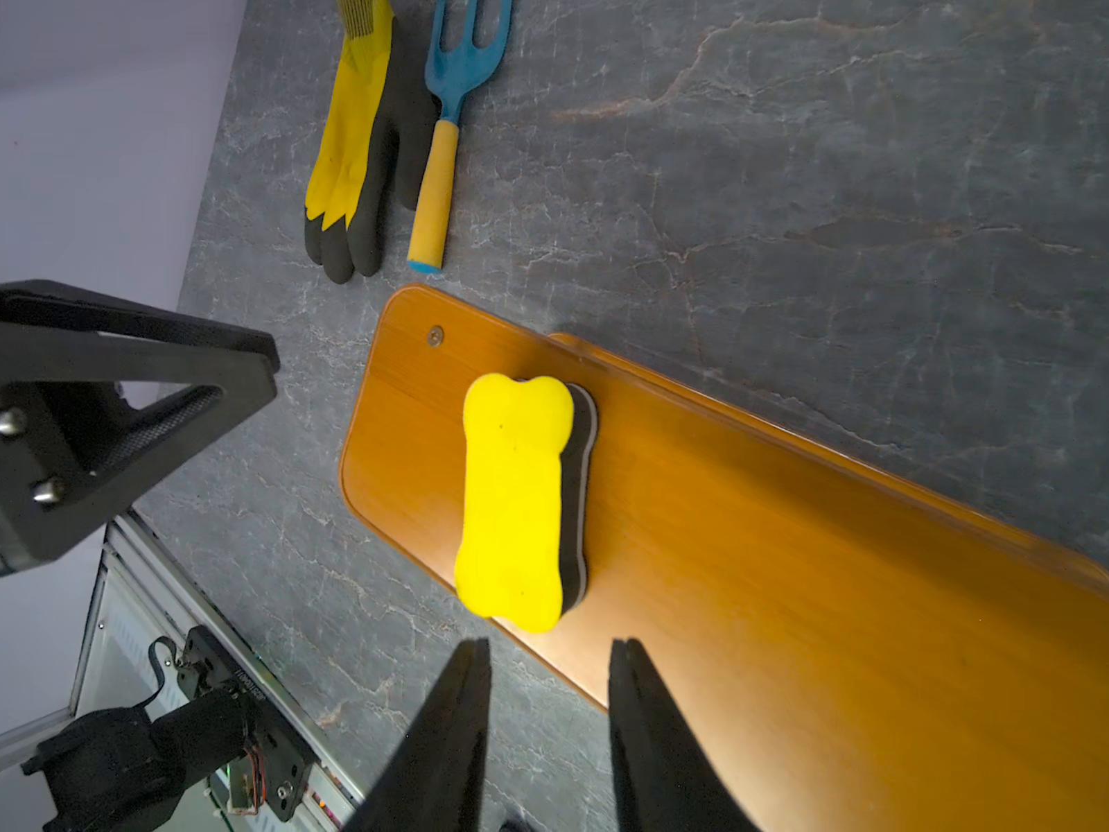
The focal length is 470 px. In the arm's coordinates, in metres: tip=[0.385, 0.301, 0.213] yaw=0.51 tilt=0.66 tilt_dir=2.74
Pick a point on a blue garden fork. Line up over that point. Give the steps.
Blue garden fork: pixel (452, 109)
Going straight down, the gripper lands at: (625, 584)
Gap right in the picture ≈ -0.167 m
Gap up in the picture ≈ 0.264 m
Picture right, in the arm's axes = (cos(yaw), sin(yaw)) = (cos(0.51), sin(0.51)) = (0.873, 0.488)
Picture up, in the arm's axes = (-sin(yaw), cos(yaw)) = (-0.488, 0.873)
Move = gap right · picture right + gap up · picture up = -0.167 · (0.873, 0.488) + 0.264 · (-0.488, 0.873) = (-0.275, 0.149) m
New position = tip + move = (0.385, 0.301) + (-0.275, 0.149) = (0.110, 0.450) m
Length of the move = √((-0.275)² + 0.149²) = 0.313 m
Lined up before the move (within 0.02 m)? 0.313 ≥ 0.02, so no
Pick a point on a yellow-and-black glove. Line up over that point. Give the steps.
Yellow-and-black glove: pixel (351, 145)
Going straight down, the gripper lands at: (625, 584)
Gap right in the picture ≈ -0.258 m
Gap up in the picture ≈ 0.256 m
Picture right, in the arm's axes = (cos(yaw), sin(yaw)) = (cos(0.51), sin(0.51)) = (0.873, 0.488)
Picture up, in the arm's axes = (-sin(yaw), cos(yaw)) = (-0.488, 0.873)
Move = gap right · picture right + gap up · picture up = -0.258 · (0.873, 0.488) + 0.256 · (-0.488, 0.873) = (-0.350, 0.098) m
New position = tip + move = (0.385, 0.301) + (-0.350, 0.098) = (0.035, 0.399) m
Length of the move = √((-0.350)² + 0.098²) = 0.363 m
Lined up before the move (within 0.02 m)? 0.363 ≥ 0.02, so no
